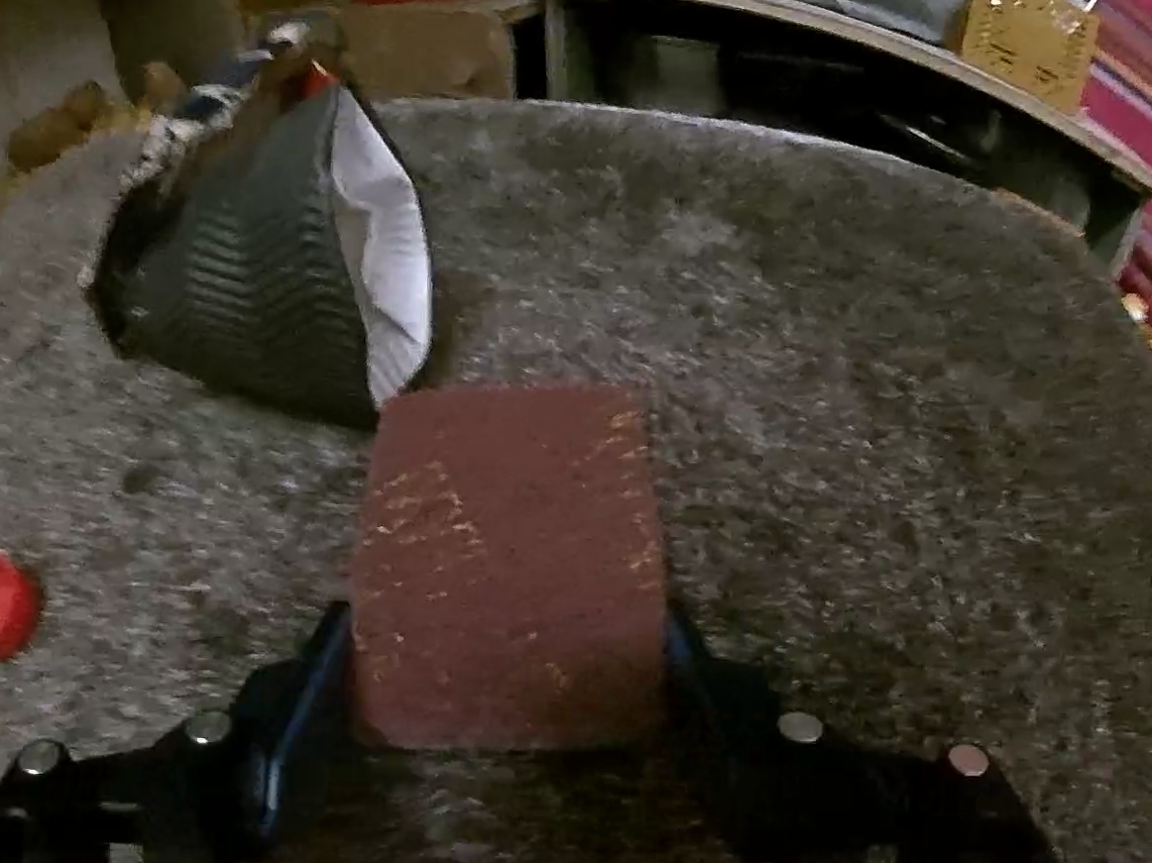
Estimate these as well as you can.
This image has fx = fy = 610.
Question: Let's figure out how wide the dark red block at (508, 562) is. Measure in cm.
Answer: roughly 6.4 centimeters

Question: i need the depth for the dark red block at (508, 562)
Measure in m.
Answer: The camera is 0.119 meters from the dark red block at (508, 562).

